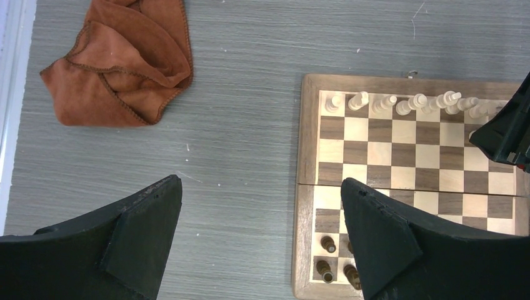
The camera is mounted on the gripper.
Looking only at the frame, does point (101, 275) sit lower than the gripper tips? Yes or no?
yes

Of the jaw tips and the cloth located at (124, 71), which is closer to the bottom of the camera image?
the jaw tips

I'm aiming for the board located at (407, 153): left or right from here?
right

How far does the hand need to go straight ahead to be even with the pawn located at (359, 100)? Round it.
~17 centimetres

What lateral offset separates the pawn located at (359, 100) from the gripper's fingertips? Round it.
right 11 centimetres

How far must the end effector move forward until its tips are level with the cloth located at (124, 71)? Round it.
~18 centimetres

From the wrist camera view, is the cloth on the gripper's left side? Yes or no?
yes

